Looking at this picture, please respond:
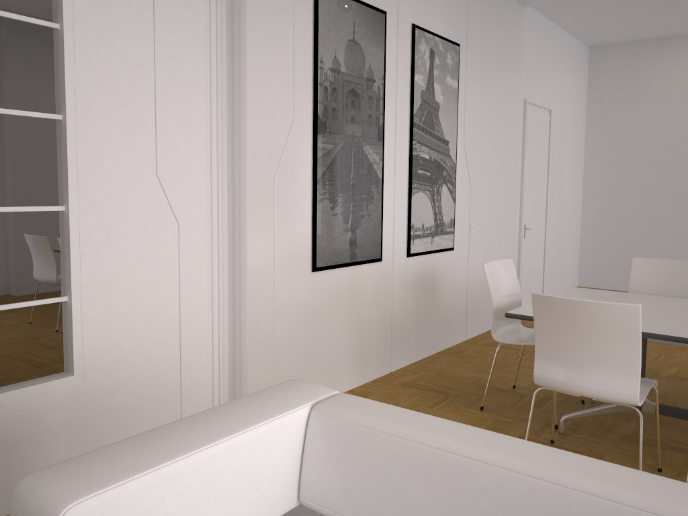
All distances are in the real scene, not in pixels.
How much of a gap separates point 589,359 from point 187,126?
2300 mm

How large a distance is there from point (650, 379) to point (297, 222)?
209 cm

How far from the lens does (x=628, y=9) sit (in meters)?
6.84

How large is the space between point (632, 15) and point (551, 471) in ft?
24.1

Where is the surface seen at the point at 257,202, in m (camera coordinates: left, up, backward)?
(0.49, 0.24, -3.35)

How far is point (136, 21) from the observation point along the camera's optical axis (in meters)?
2.86

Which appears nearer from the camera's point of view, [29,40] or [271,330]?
[29,40]

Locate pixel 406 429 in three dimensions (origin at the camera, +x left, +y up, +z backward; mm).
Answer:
(-143, -420, -1360)

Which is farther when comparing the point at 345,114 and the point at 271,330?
the point at 345,114

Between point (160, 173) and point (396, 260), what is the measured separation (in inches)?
82.0

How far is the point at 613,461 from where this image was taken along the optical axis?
3.12m

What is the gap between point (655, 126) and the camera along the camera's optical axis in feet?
26.8

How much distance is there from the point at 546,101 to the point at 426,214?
11.5 feet

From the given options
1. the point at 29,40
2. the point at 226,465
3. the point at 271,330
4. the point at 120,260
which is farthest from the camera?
the point at 271,330

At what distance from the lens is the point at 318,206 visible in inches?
148

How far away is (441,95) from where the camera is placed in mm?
4903

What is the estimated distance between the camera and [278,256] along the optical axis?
11.5ft

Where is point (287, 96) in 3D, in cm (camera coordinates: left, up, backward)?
(33, 87, -349)

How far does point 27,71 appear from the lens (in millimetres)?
2526

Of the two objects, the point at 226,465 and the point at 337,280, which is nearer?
the point at 226,465

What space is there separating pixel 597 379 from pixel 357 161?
2.08 m

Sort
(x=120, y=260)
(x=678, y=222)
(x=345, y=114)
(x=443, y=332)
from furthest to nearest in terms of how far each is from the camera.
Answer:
1. (x=678, y=222)
2. (x=443, y=332)
3. (x=345, y=114)
4. (x=120, y=260)

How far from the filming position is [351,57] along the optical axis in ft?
12.8
